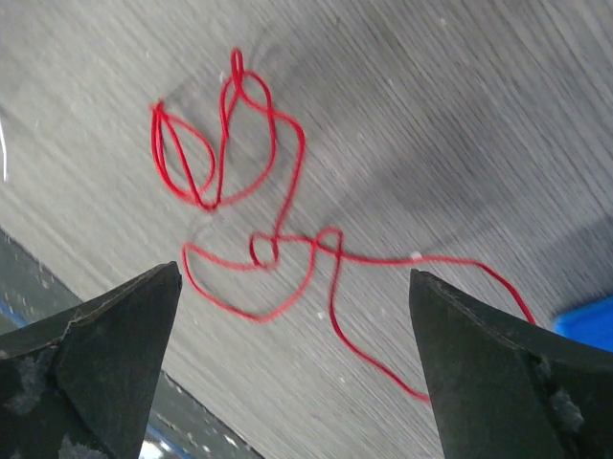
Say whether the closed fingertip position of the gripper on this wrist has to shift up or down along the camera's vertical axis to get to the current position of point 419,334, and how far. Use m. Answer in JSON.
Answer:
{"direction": "down", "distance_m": 0.018}

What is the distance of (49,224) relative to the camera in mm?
233

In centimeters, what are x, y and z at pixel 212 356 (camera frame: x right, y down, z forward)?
(-5.9, 8.0, 25.9)

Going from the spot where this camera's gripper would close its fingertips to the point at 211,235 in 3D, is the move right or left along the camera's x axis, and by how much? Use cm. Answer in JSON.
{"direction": "left", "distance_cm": 4.3}

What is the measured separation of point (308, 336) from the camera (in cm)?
23.1

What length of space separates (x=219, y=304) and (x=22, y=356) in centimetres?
16.7

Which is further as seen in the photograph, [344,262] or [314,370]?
[314,370]

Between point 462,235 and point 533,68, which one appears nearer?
point 533,68

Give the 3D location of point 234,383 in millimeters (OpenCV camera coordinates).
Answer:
(-47, 101, 269)

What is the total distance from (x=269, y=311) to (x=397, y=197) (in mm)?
97

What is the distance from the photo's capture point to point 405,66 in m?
0.151

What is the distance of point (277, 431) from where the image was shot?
0.285m

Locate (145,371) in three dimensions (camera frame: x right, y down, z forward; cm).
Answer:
(-4.6, 4.1, 11.8)

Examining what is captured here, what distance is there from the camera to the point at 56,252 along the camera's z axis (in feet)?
0.801

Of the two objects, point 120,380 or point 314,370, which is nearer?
point 120,380

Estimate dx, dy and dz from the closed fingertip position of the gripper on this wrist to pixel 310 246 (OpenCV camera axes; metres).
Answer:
(0.007, -0.009, 0.051)

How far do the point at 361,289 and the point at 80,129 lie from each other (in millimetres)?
157

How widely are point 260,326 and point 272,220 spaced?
0.237 ft

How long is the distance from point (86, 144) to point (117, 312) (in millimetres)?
132

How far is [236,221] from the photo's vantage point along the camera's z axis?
0.203 metres

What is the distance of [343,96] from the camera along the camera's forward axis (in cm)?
16.1

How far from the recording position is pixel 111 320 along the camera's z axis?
98mm

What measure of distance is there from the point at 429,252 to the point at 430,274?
0.177 ft

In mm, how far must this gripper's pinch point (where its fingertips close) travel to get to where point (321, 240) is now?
51

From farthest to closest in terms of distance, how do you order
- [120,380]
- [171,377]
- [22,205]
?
1. [171,377]
2. [22,205]
3. [120,380]

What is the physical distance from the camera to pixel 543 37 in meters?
0.137

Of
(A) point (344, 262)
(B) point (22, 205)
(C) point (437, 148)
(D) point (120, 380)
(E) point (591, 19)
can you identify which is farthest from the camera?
(B) point (22, 205)
